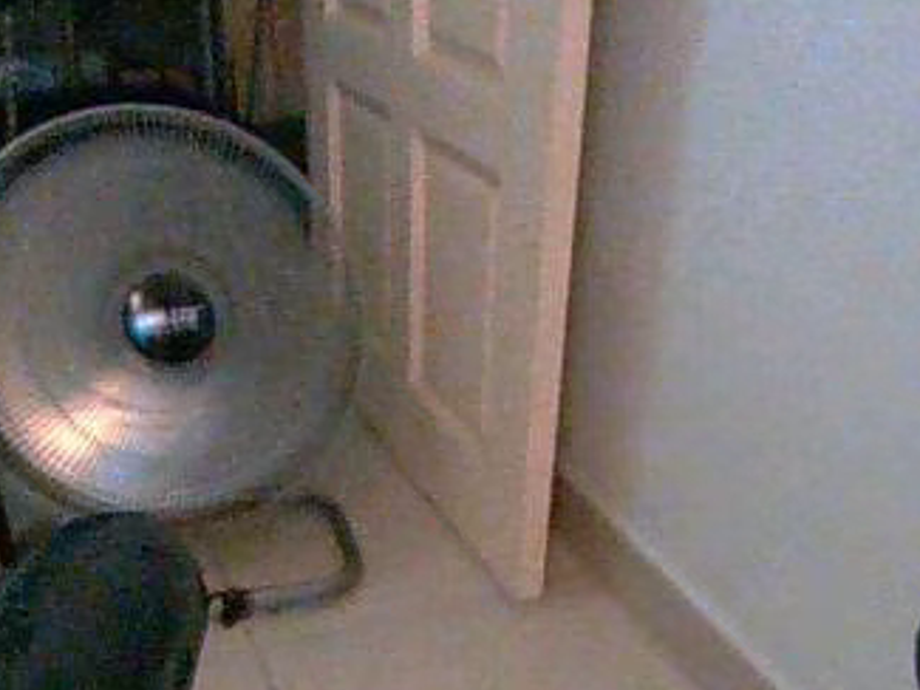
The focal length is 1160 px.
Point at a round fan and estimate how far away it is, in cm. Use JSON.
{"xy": [151, 320], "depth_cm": 110.4}
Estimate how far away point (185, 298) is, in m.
1.12
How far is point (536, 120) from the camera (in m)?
1.03
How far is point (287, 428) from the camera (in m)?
1.20
